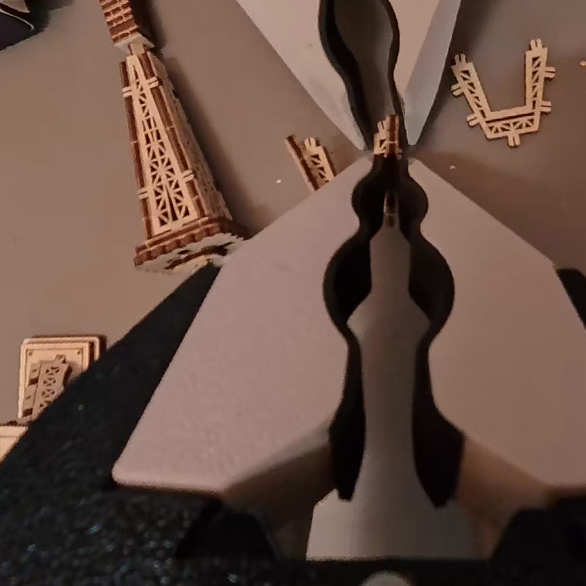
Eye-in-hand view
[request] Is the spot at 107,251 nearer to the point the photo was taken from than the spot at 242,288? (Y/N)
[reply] N
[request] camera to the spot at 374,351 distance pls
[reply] About 6.8 inches
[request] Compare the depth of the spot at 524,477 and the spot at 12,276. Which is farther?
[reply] The spot at 12,276
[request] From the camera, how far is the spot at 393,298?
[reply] About 6.7 inches
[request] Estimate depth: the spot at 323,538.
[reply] About 7.0 inches
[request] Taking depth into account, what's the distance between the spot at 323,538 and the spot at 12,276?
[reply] About 5.1 inches
